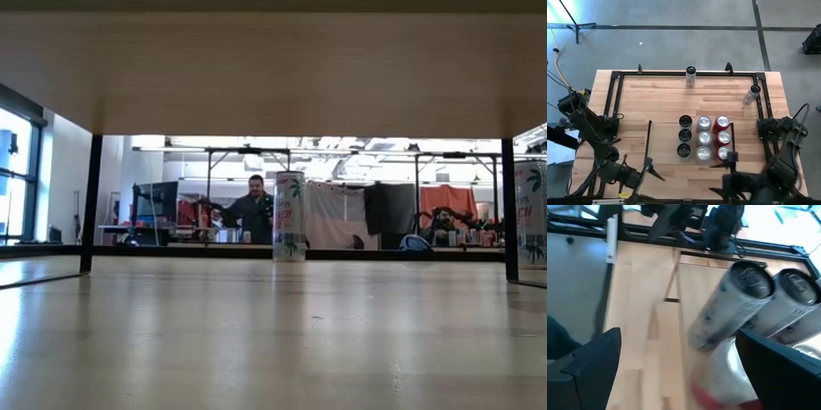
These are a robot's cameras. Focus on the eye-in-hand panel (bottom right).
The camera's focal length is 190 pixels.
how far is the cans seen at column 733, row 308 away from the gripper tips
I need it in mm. 127
